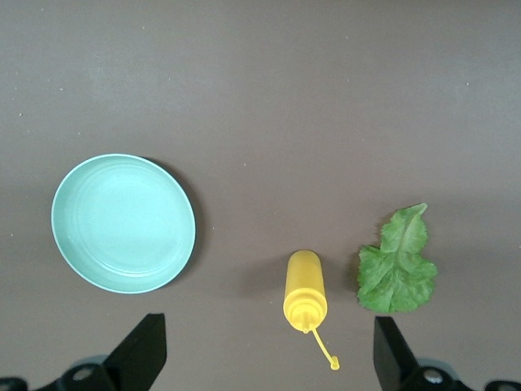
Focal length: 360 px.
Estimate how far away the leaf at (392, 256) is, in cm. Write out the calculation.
Actual span ≈ 13.5 cm
Edge pixels: (387, 222), (401, 311)
Span in pixels = √((401 - 387)² + (311 - 222)²) = 90 px
Depth = focal length · actual span / span in pixels = 360 · 13.5 / 90 = 54.0 cm
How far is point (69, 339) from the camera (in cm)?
54.5
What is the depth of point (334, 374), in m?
0.549
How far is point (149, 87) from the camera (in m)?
0.475
